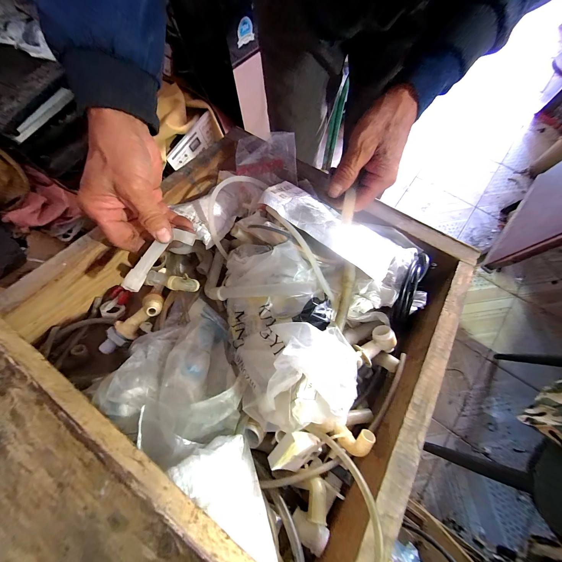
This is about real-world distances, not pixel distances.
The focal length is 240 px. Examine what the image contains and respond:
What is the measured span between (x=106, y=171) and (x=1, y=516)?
0.250m

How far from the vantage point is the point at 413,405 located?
23.5 cm

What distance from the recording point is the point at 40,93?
0.762 meters

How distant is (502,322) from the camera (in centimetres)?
95.1

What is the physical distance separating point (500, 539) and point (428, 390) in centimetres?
102.0

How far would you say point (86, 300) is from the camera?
0.991 feet

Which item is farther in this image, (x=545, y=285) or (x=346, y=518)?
(x=545, y=285)

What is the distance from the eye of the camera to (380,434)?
0.818ft

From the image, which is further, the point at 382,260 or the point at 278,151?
the point at 278,151

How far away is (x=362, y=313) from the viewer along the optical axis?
0.315 m

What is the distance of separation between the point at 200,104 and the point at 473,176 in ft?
4.489

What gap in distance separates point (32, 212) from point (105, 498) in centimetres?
109.9

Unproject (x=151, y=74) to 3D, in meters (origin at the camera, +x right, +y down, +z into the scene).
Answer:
(-0.132, -0.210, 0.243)

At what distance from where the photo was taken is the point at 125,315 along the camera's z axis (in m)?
0.322

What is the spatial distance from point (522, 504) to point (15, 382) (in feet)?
4.197

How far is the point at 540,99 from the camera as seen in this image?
4.459 ft

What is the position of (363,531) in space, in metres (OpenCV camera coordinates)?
(0.067, 0.203, 0.193)

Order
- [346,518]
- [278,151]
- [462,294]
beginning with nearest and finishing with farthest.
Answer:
[346,518] → [462,294] → [278,151]

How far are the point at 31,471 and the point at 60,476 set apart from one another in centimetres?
1.8

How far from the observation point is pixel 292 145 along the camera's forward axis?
14.24 inches

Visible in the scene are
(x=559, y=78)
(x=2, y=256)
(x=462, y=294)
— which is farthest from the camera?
(x=559, y=78)

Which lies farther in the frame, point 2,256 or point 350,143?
point 2,256

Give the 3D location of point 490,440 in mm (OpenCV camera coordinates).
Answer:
(740, 564, 843)
